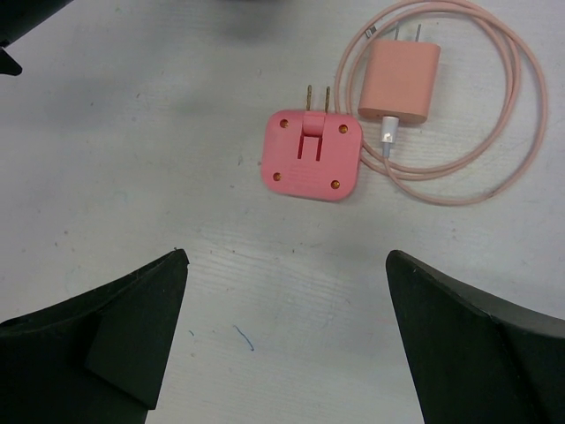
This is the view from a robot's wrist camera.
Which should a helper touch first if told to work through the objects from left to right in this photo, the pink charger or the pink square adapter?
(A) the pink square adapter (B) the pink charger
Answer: (A)
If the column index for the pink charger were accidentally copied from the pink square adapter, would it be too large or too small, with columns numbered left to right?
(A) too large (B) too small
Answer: (B)
